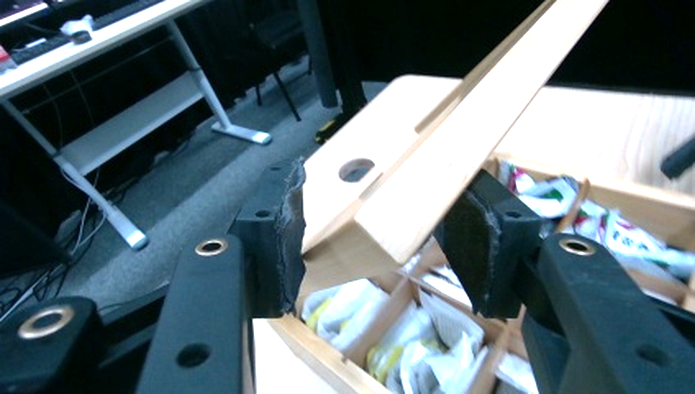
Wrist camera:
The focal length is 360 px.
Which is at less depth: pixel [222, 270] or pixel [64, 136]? Looks like pixel [222, 270].
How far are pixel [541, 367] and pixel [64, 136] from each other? approx 83.1 inches
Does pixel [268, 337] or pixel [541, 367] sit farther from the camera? It would be pixel [268, 337].
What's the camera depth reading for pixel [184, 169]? The camera is 75.8 inches from pixel [184, 169].
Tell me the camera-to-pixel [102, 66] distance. I'd say 65.4 inches.
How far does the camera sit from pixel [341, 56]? It's about 56.3 inches away.
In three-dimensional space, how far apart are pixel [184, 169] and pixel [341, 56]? Best guess: 42.5 inches.
